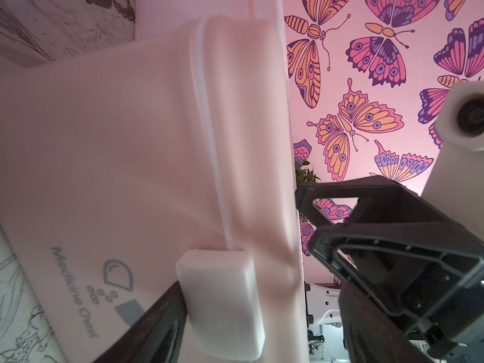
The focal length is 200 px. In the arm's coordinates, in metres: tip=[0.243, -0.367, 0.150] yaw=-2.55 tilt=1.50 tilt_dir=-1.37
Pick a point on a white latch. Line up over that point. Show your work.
White latch: pixel (221, 302)
Going straight down, the gripper lands at: (116, 300)
Error right in the picture ≈ -0.015 m, after correcting for the viewing angle (in raw pixels, the point is right of the landing spot)
Error up in the picture ≈ -0.006 m
Picture right, in the arm's axes = (cos(yaw), sin(yaw)) = (cos(-2.55), sin(-2.55)) = (-0.830, -0.558)
Picture up, in the arm's axes = (-sin(yaw), cos(yaw)) = (0.558, -0.830)
Move = error right × picture right + error up × picture up = -0.015 × (-0.830, -0.558) + (-0.006) × (0.558, -0.830) = (0.009, 0.013) m
Goal = tip + move = (0.243, -0.367) + (0.009, 0.013) = (0.252, -0.354) m
Distance to move = √(0.009² + 0.013²) = 0.016 m
Lined up before moving (within 0.02 m)? 0.016 < 0.02, so yes
